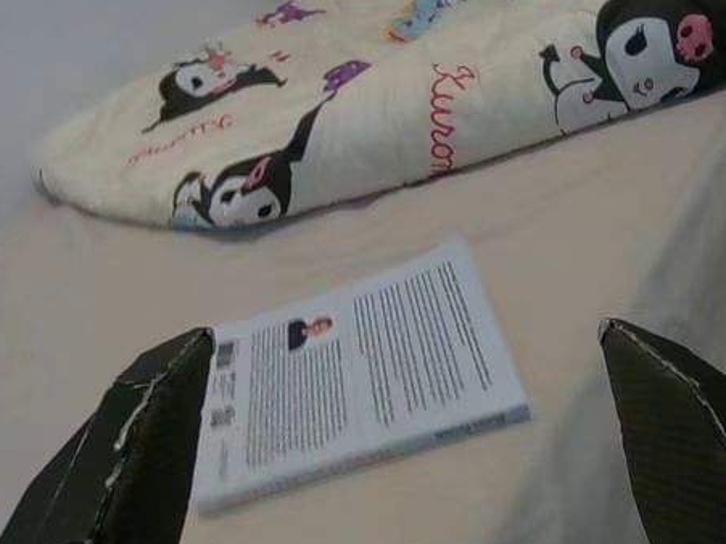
How far is pixel 414,168 from where the picture was taken in inches? Reply in plain English.

Somewhere near 25.6 inches.

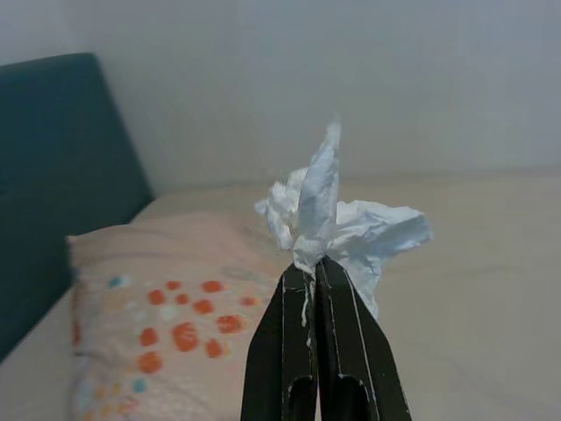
How far is the crumpled white tissue at 337,220 from where the picture was taken in inches? Reply in plain English.

Somewhere near 4.7 inches.

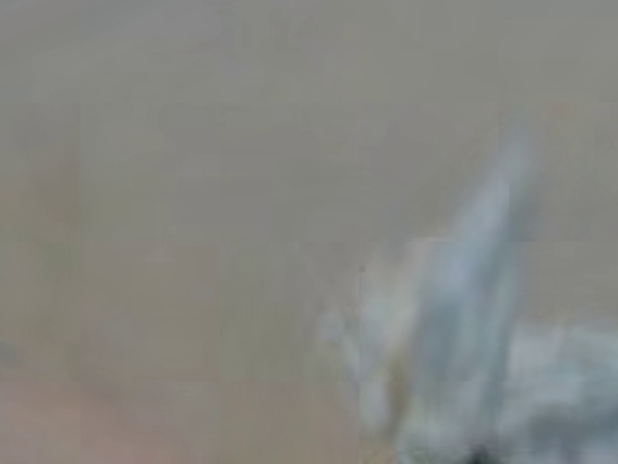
How far is pixel 194,184 from where the picture was taken in inches? Reply in plain English.

Somewhere near 15.0 inches.

